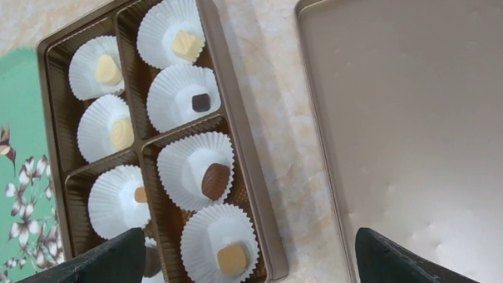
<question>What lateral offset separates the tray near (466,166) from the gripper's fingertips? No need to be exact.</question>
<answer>Right 18 centimetres.</answer>
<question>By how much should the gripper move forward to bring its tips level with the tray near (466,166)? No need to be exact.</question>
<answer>Around 13 centimetres.</answer>
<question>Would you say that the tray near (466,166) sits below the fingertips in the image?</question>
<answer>No.</answer>
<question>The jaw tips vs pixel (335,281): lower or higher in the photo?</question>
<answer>Higher.</answer>
